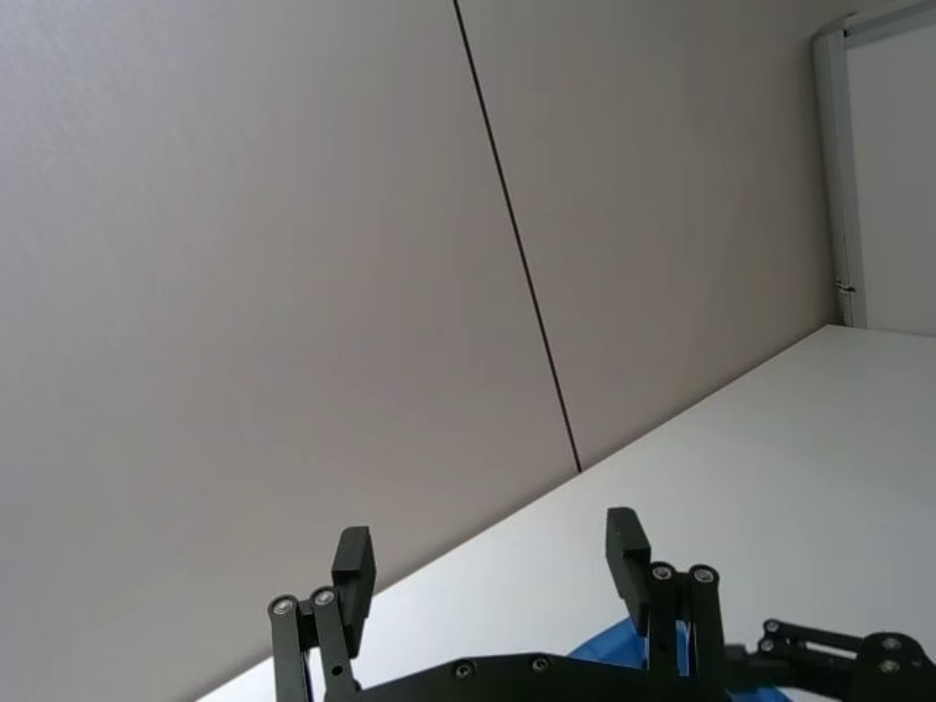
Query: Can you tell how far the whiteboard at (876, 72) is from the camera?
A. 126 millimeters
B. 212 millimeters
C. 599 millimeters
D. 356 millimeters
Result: C.
